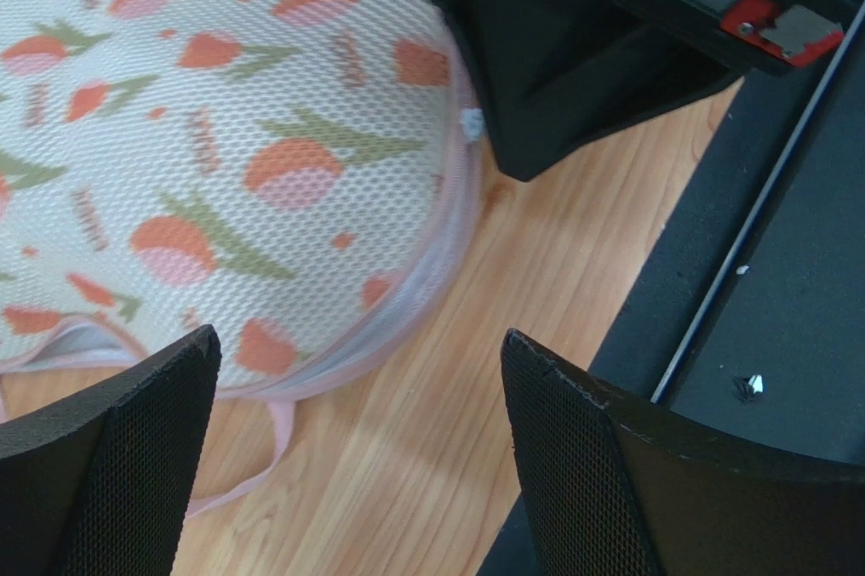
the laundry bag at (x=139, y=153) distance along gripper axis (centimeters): 7
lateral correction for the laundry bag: left
